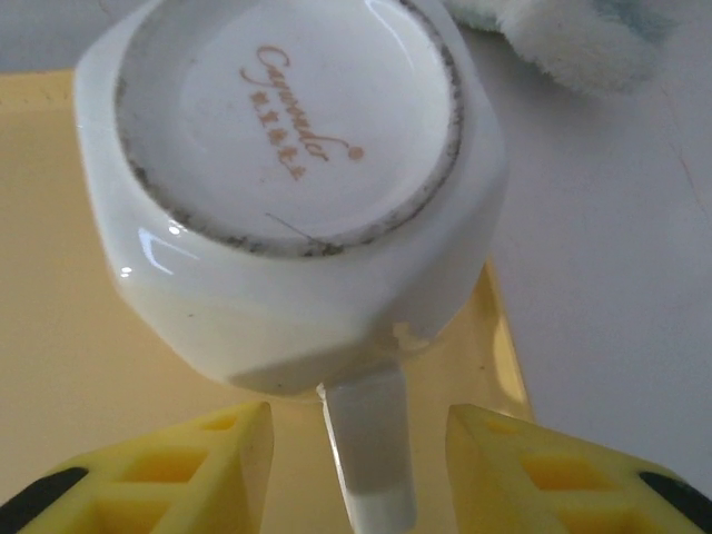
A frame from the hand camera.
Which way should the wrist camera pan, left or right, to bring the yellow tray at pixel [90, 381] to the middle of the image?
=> left
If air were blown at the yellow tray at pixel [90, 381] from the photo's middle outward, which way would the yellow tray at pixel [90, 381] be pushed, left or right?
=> left
